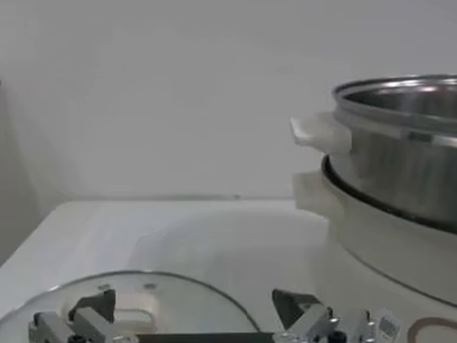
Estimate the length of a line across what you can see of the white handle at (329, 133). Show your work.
True size ≈ 4.5 cm
Edge pixels: (292, 133), (350, 133)
Size in the image = 350 − 292 = 58 px
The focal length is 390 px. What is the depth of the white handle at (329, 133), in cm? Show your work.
Distance from the camera = focal length × true size / size in the image = 390 × 4.5 / 58 = 30.3 cm
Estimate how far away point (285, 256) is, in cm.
51.7
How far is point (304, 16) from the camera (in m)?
0.575
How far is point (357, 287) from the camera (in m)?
0.334
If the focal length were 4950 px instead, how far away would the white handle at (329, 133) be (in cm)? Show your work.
Distance from the camera = focal length × true size / size in the image = 4950 × 4.5 / 58 = 384.1 cm
